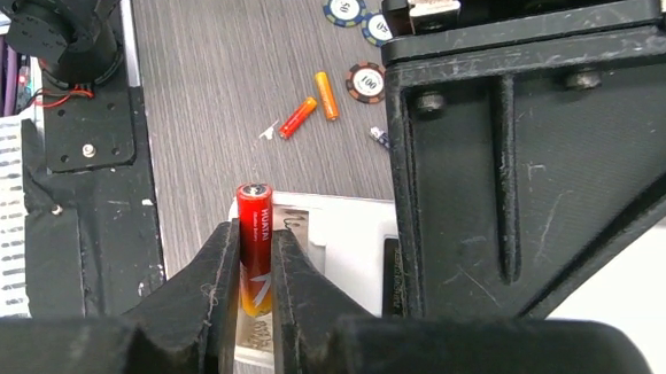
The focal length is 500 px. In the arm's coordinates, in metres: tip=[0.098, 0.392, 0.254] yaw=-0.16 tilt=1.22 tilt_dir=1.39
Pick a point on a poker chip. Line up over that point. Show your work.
Poker chip: at (364, 77)
Spot straight below the gripper: (242, 305)
Offset right in the picture ≈ 0.105 m
Offset up in the picture ≈ 0.197 m
Picture right, in the arm's axes = (cos(yaw), sin(yaw)) = (cos(-0.16), sin(-0.16)) = (0.987, -0.159)
Picture up, in the arm's axes = (-sin(yaw), cos(yaw)) = (0.159, 0.987)
Move = offset right × picture right + offset up × picture up = 0.105 × (0.987, -0.159) + 0.197 × (0.159, 0.987) = (0.135, 0.178) m
Target = tip + move = (0.098, 0.392) + (0.135, 0.178) = (0.233, 0.570) m
Distance to move = √(0.135² + 0.178²) = 0.223 m
Lined up to begin with (within 0.02 m)? 0.223 ≥ 0.02, so no
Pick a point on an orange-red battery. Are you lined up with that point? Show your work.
Orange-red battery: at (253, 195)
Spot straight below the gripper: (242, 305)
Offset right in the picture ≈ 0.000 m
Offset up in the picture ≈ 0.008 m
Picture right, in the arm's axes = (cos(yaw), sin(yaw)) = (cos(-0.16), sin(-0.16)) = (0.987, -0.159)
Picture up, in the arm's axes = (-sin(yaw), cos(yaw)) = (0.159, 0.987)
Move = offset right × picture right + offset up × picture up = 0.000 × (0.987, -0.159) + 0.008 × (0.159, 0.987) = (0.001, 0.008) m
Target = tip + move = (0.098, 0.392) + (0.001, 0.008) = (0.099, 0.400) m
Distance to move = √(0.001² + 0.008²) = 0.008 m
Lined up (within 0.02 m)? 0.008 < 0.02, so yes
